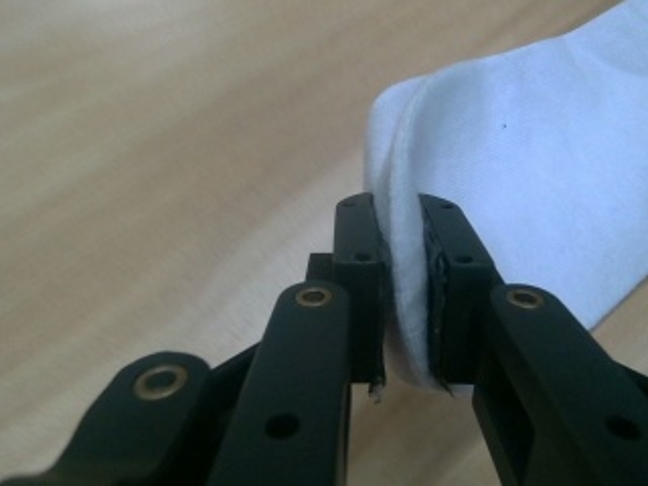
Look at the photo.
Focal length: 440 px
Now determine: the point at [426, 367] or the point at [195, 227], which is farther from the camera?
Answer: Of the point at [426, 367] and the point at [195, 227], the one farther from the camera is the point at [195, 227].
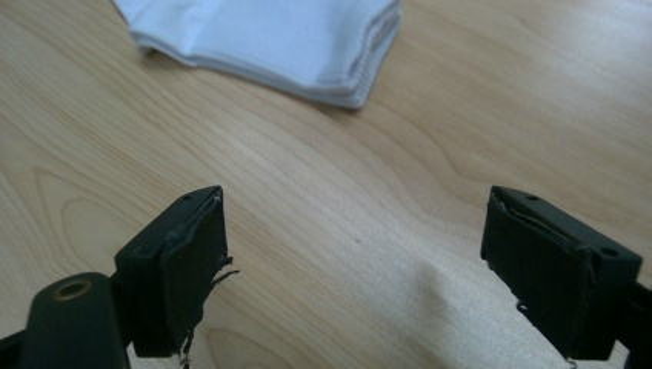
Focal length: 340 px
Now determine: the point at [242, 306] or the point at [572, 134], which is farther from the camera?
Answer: Of the point at [242, 306] and the point at [572, 134], the one farther from the camera is the point at [572, 134].
